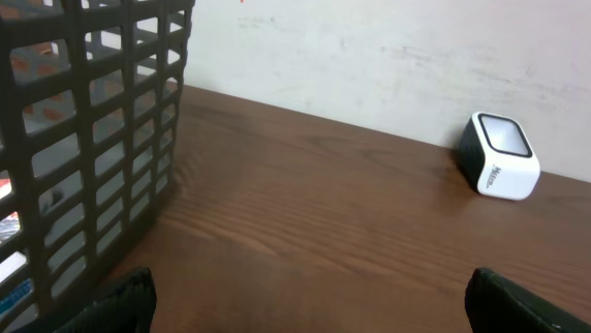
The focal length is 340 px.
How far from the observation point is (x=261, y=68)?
1.967 ft

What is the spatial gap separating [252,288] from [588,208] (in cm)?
54.3

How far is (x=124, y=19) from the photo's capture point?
0.557ft

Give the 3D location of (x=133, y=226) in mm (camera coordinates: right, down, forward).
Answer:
(-138, 52, 290)

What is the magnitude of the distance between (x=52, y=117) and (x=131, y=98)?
216 mm

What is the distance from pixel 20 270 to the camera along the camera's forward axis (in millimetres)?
162

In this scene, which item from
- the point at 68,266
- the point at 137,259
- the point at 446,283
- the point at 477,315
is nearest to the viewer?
the point at 477,315

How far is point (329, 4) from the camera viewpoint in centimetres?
52.8

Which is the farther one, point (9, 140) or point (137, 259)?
point (137, 259)

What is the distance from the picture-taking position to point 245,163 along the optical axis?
440 mm

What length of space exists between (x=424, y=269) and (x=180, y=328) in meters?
0.234

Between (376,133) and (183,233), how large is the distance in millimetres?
392

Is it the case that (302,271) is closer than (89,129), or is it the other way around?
(89,129)

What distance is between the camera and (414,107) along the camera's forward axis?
0.579 metres

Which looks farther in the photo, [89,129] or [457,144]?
[457,144]

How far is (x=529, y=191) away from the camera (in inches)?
18.53

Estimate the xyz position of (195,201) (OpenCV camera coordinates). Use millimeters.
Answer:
(-106, 37, 363)

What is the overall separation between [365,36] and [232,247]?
402 millimetres

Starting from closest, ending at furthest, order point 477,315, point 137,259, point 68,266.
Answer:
point 477,315 → point 68,266 → point 137,259

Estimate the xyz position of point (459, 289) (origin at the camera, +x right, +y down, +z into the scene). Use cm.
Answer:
(16.1, 12.1, 32.2)

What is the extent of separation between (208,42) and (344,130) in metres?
0.285

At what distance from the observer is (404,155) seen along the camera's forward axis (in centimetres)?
54.4

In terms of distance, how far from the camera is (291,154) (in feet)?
1.580
